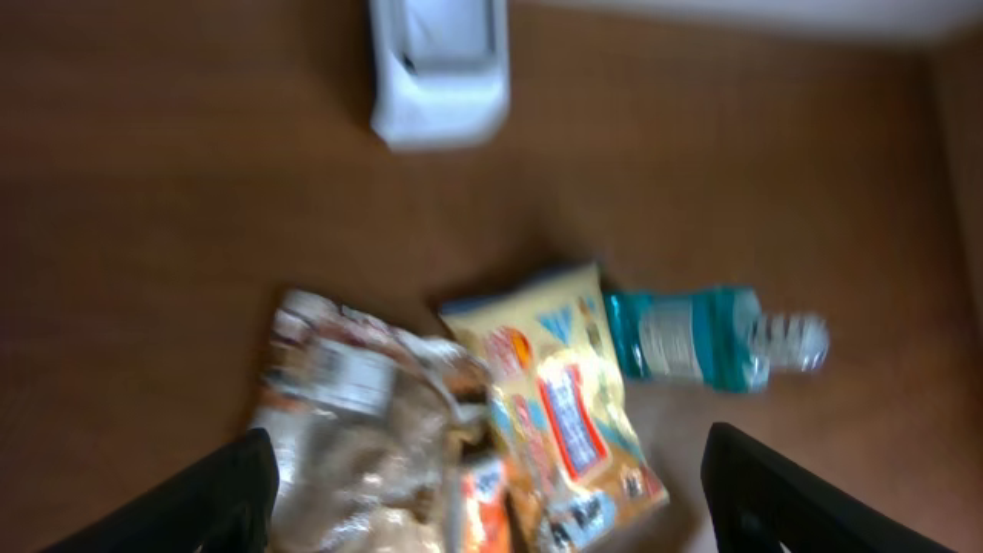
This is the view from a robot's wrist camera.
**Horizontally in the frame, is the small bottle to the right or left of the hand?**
right

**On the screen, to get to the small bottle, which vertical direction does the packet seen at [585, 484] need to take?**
up

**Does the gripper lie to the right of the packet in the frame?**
no

